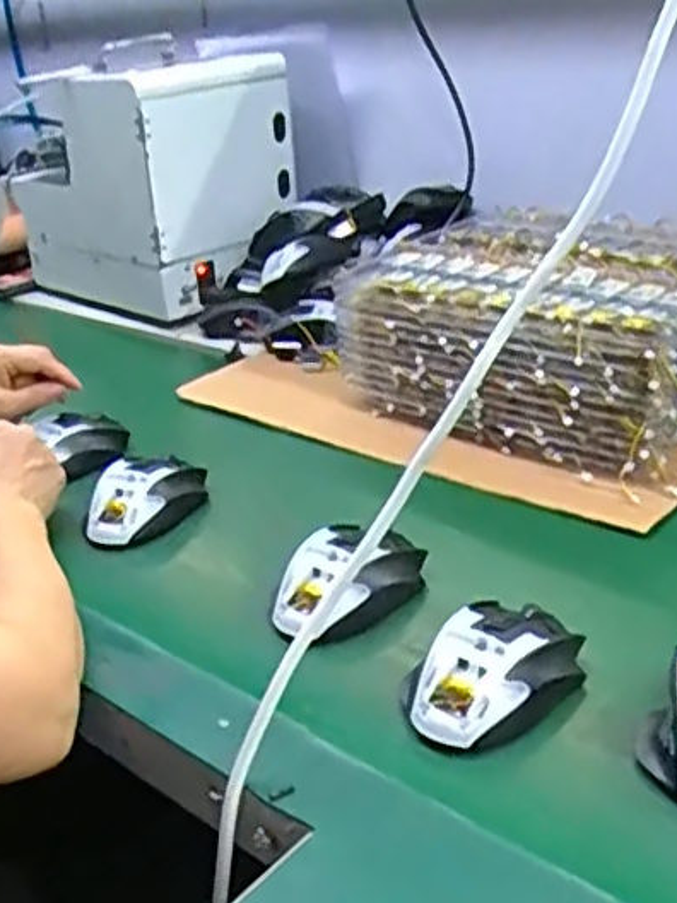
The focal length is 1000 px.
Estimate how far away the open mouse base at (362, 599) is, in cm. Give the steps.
Edges: (279, 583), (425, 583)
True span ~ 9.3 cm
Span in pixels = 425 - 279 = 146 px
Distance from the camera = focal length * true span / span in pixels = 1000 * 9.3 / 146 = 63.7 cm
